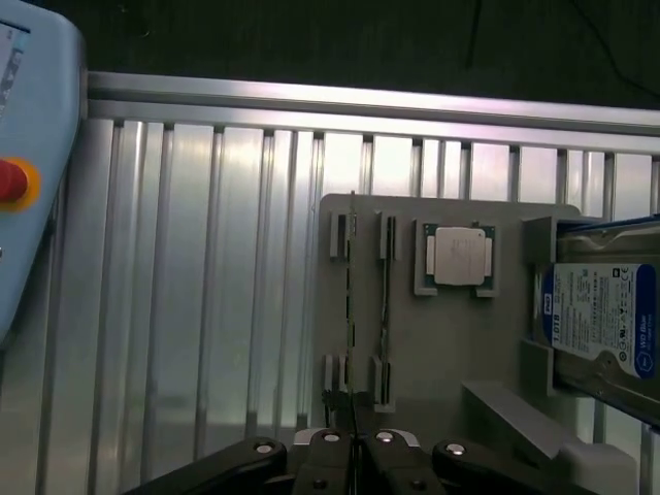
### At what distance from the camera does the point at (310, 92) appear (cm)? Reply in plain English.
Approximately 32.6 cm.

### please estimate depth for the point at (449, 352)
(in cm) Reply in plain English.
Maybe 31.4 cm.

### Estimate the real-world distance between the point at (249, 86) and the point at (118, 33). (in cm) Reply in plain English.
It's about 111.5 cm.

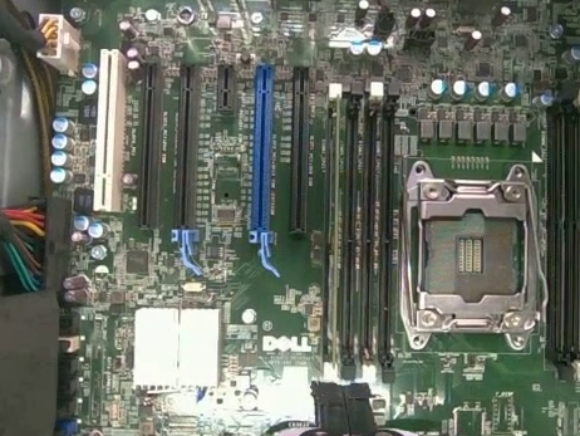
### At what distance from the camera does the point at (232, 172) appear (cm)? Reply in plain English.
Approximately 27.6 cm.

### please estimate depth for the point at (487, 280)
(in cm) Reply in plain English.
Maybe 26.7 cm.

### Estimate the real-world distance between the point at (256, 263) and the point at (9, 13). (in cm) Reply in plain English.
It's about 16.4 cm.

